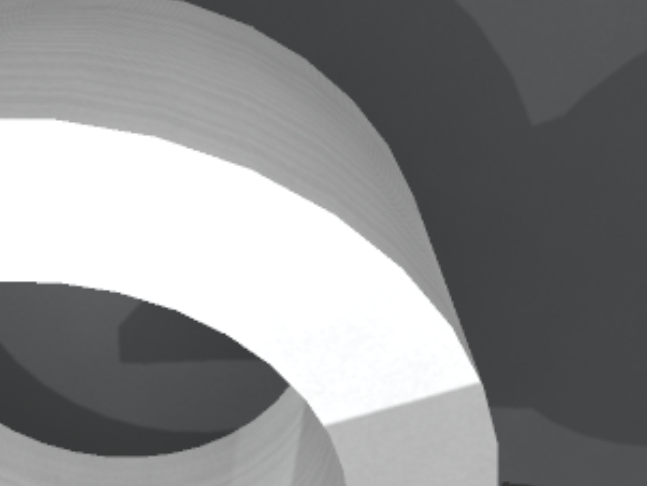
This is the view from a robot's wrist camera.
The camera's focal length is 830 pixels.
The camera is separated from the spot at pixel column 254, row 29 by 12.4 centimeters.
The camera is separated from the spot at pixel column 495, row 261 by 14.9 centimeters.
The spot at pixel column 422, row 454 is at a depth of 10.5 centimeters.
